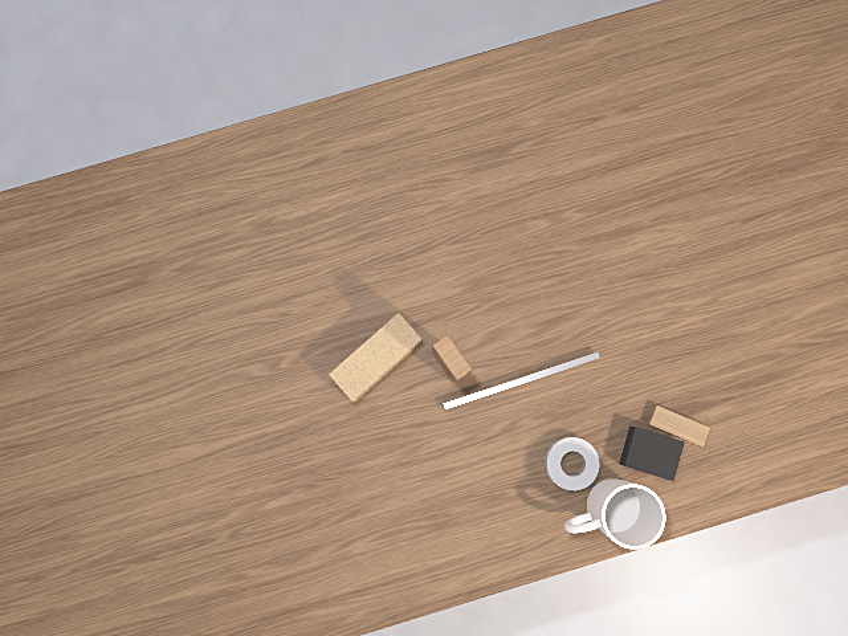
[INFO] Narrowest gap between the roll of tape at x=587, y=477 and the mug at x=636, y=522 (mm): 9
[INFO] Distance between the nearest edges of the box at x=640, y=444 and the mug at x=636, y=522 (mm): 17
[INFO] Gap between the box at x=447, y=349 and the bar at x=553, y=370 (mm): 21
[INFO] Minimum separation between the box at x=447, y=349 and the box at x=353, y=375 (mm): 19
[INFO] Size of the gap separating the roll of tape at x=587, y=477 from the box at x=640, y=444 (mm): 29
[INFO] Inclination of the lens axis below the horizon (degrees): 83
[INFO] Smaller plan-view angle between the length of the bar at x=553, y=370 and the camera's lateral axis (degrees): 18
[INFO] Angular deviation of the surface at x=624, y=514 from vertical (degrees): 90
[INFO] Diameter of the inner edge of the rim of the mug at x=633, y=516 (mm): 67
